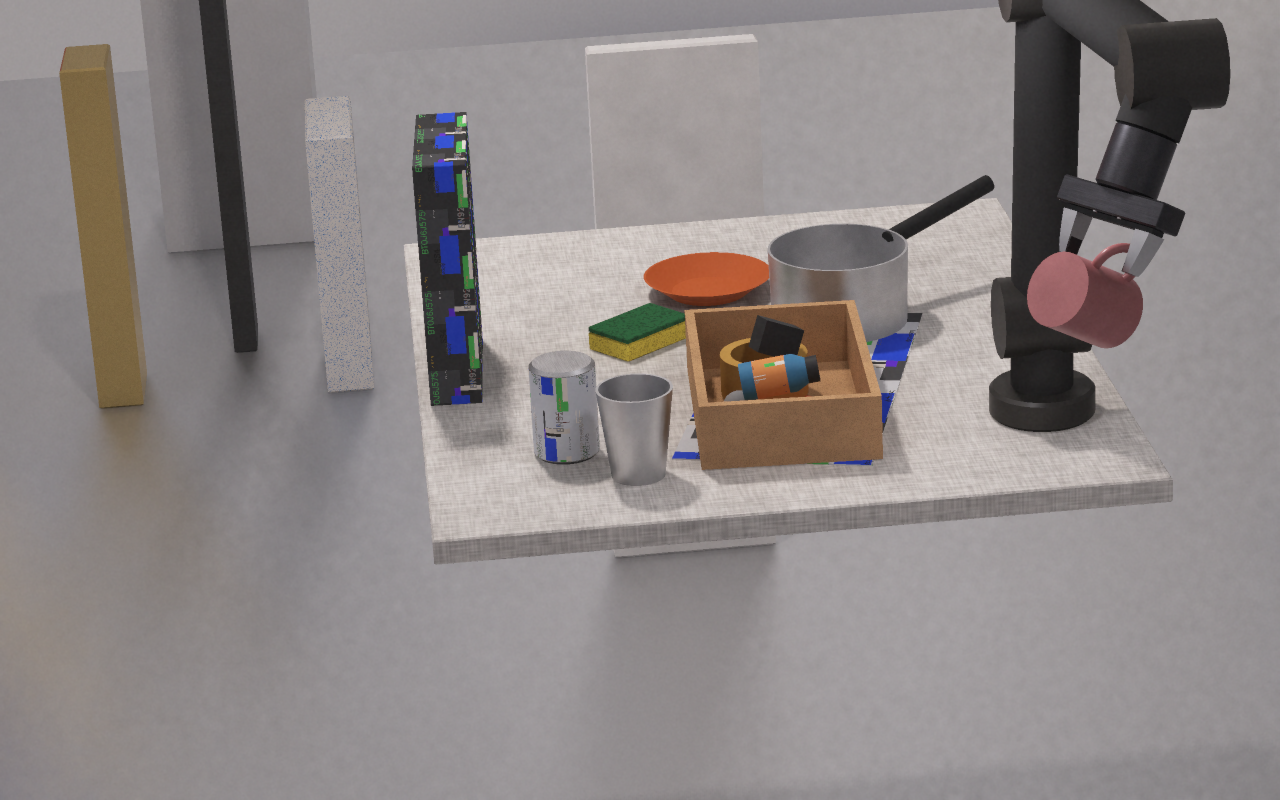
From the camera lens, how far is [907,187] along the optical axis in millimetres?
7052

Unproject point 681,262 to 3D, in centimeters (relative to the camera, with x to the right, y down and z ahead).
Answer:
(5.3, -17.5, 420.2)

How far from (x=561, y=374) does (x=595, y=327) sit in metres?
0.36

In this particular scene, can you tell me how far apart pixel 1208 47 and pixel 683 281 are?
102.2 centimetres

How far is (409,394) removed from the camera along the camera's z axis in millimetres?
6099

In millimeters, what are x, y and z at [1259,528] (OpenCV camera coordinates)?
(1008, 209, 5380)

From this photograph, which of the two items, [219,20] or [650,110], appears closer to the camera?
[650,110]

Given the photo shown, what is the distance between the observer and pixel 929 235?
4.31 meters

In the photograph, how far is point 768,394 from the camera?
3689 millimetres

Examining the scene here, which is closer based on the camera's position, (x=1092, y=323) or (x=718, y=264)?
(x=1092, y=323)

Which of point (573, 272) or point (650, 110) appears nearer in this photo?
point (573, 272)

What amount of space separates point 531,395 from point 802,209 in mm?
3349

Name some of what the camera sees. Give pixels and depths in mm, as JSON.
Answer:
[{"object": "mug", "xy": [1086, 298], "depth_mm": 3315}, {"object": "box", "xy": [448, 258], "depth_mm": 3779}]

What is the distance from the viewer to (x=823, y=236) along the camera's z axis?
4080 mm

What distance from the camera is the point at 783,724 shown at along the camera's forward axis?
483.5cm

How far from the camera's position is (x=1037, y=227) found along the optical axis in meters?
3.61

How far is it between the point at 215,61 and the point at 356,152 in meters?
1.36

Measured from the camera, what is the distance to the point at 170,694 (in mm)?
5020
